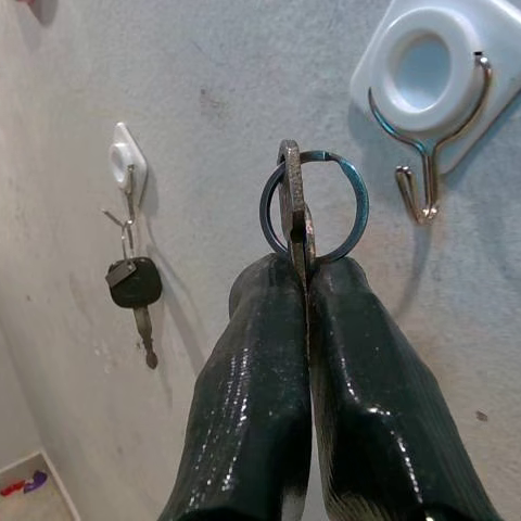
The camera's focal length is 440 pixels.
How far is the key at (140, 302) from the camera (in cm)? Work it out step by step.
Real size ≈ 7.6 cm
Edge pixels: (128, 259), (157, 362)
Apparent size = √((157 - 128)² + (362 - 259)²) = 107 px
Depth = focal length · real size / apparent size = 440 · 7.6 / 107 = 31.3 cm
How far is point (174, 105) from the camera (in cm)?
22.3
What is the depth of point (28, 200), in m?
0.549
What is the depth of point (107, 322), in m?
0.422
